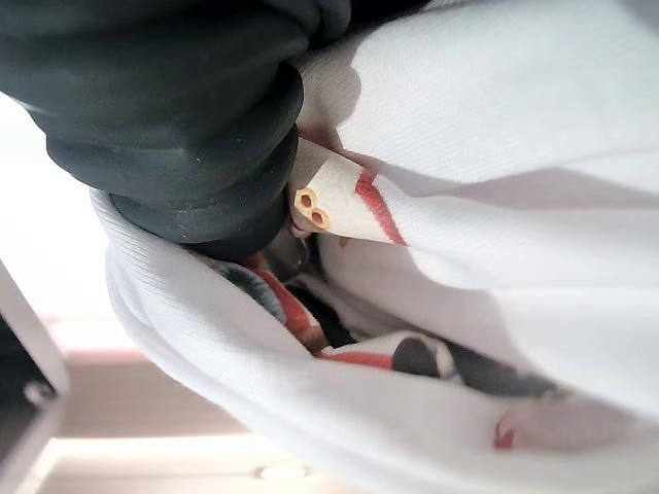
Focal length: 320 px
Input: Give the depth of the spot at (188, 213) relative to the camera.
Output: 6.1 centimeters
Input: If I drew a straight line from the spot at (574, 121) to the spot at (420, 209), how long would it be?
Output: 3.4 centimeters
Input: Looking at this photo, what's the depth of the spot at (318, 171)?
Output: 7.1 centimeters
